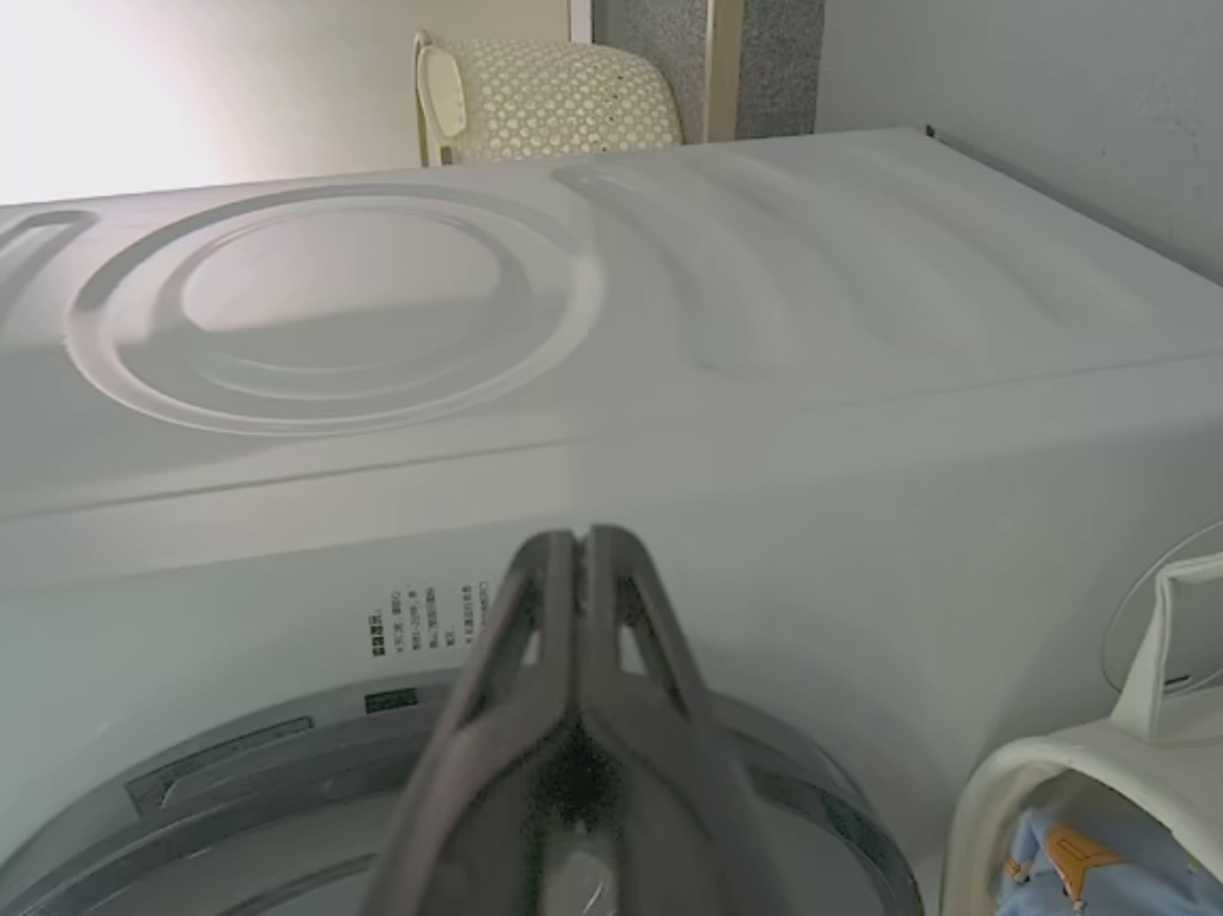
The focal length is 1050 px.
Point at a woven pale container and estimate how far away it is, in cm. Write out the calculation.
Location: (546, 99)
Edges: (418, 99), (667, 85)
Size in the image = sqrt((667 - 418)**2 + (99 - 85)**2) = 249 px
Real size ~ 25.0 cm
Depth = focal length * real size / size in the image = 1050 * 25.0 / 249 = 105.4 cm
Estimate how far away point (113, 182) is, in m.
1.22
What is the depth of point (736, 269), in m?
0.58
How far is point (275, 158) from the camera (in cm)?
125.0
